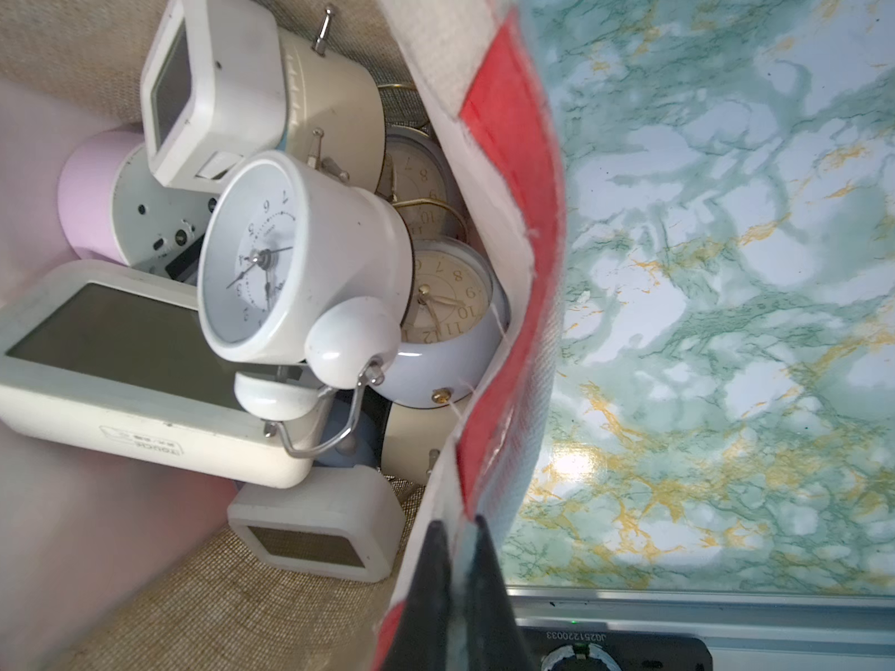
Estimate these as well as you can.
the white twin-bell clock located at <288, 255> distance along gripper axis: 6.4 cm
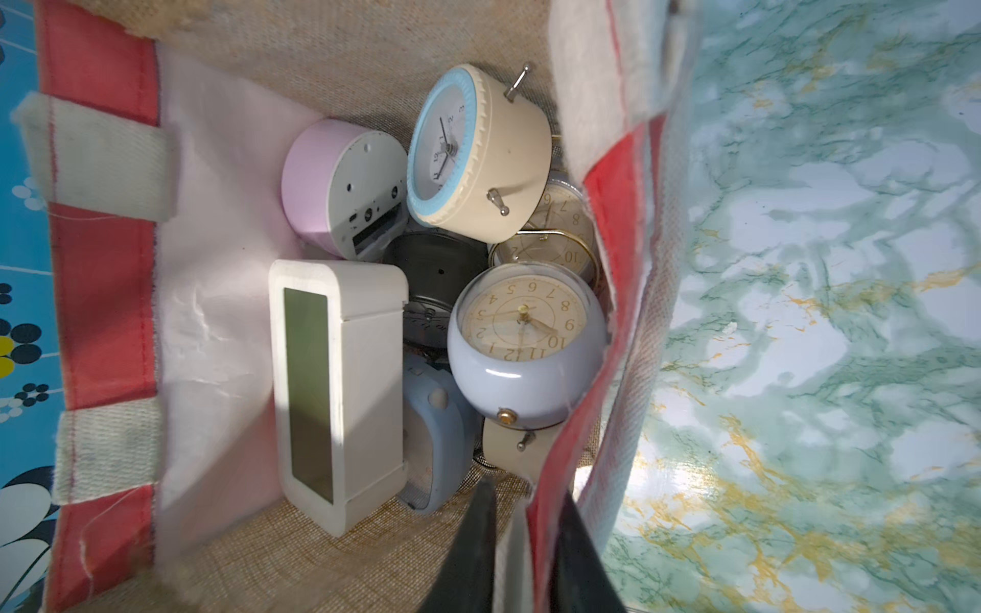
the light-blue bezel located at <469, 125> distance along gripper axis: 12.2 cm
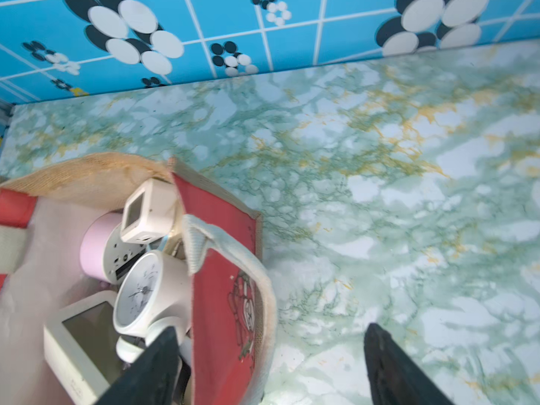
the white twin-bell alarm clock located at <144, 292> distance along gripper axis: 11.5 cm
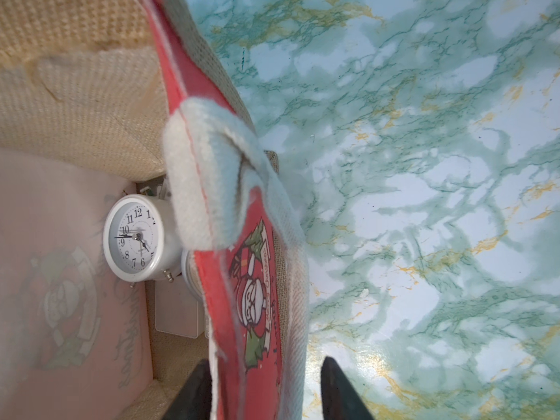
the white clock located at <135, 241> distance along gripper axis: 16.4 cm
